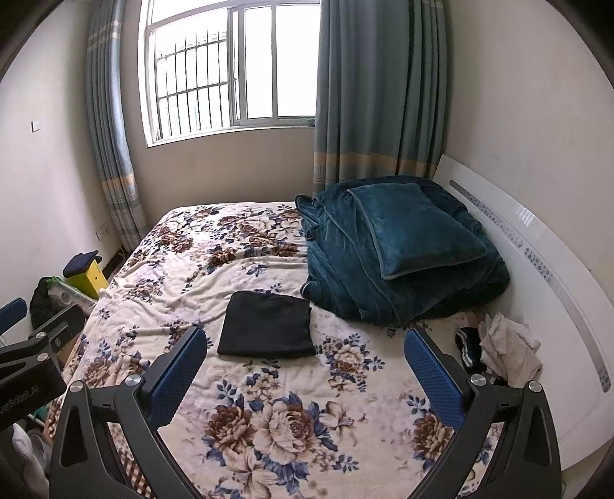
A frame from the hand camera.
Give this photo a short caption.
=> Folded black cloth on a floral bed
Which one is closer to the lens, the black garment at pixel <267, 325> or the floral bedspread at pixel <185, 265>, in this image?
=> The black garment
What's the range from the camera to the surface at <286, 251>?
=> 105 centimeters
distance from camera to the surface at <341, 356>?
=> 69 centimeters
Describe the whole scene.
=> A bed with a flower-patterned cover fills most of a bedroom, with a dark folded cloth in the middle and a bundle of teal bedding topped by a pillow near the white headboard. Behind it is a bright window with bars and blue-grey curtains. Black gripper parts with blue pads show along the lower edges, and some clutter sits to the left of the bed.
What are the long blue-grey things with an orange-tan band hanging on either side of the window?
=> They are curtains.
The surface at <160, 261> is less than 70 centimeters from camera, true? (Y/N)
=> N
